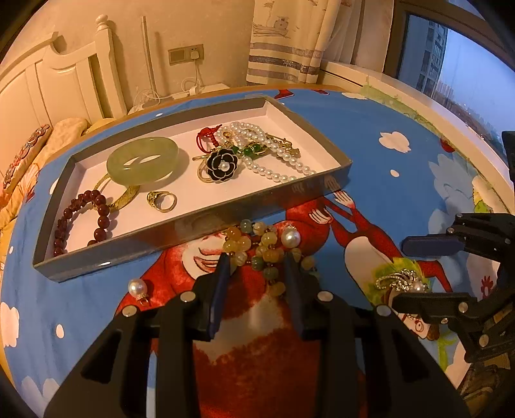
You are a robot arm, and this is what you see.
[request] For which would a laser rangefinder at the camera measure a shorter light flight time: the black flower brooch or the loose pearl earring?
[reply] the loose pearl earring
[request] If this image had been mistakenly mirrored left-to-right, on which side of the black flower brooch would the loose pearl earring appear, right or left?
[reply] right
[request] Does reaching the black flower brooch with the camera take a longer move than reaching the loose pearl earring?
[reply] yes
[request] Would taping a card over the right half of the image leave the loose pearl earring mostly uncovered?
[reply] yes
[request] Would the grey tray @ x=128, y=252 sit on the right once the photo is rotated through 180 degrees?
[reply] yes
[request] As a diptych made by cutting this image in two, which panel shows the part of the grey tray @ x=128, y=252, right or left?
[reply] left
